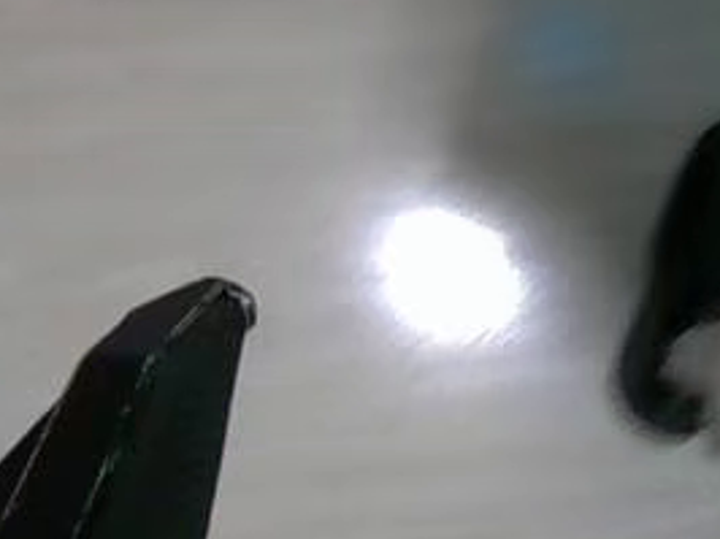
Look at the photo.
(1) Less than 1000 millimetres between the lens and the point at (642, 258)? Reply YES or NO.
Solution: YES
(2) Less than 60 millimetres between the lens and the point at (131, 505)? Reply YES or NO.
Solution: NO
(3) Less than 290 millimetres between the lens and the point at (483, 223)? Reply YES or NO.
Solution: NO
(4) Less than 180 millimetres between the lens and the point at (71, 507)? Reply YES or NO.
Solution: YES
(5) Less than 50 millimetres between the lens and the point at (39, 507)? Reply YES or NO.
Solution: NO
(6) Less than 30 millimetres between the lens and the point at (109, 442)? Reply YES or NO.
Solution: NO
